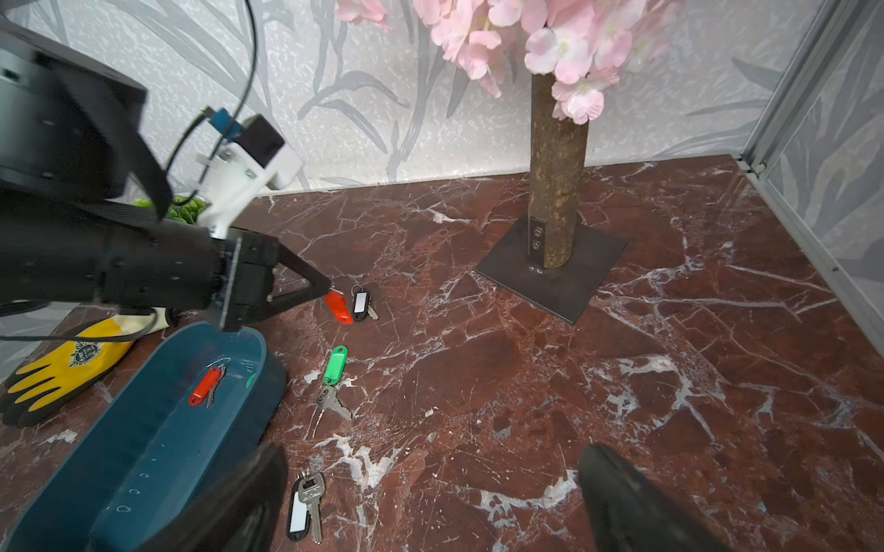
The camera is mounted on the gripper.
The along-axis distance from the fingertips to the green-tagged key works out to 0.248 m.
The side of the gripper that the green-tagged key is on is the left.
